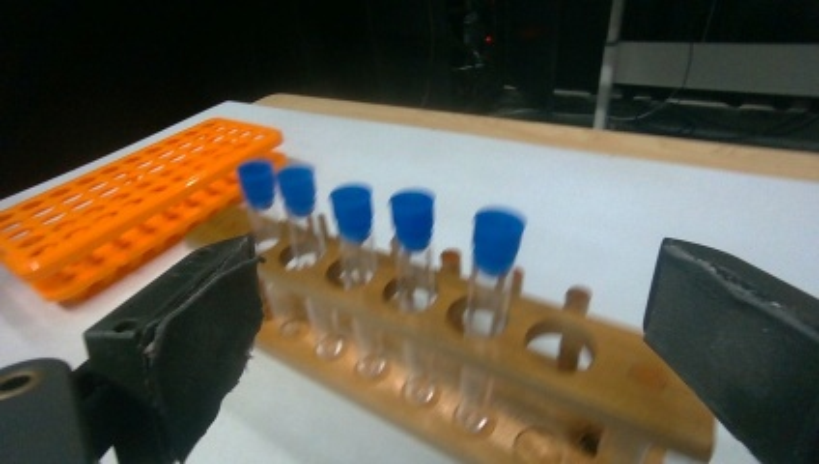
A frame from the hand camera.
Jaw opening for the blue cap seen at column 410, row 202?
1.4cm.
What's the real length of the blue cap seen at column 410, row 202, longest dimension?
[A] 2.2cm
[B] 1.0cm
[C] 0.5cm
[A] 2.2cm
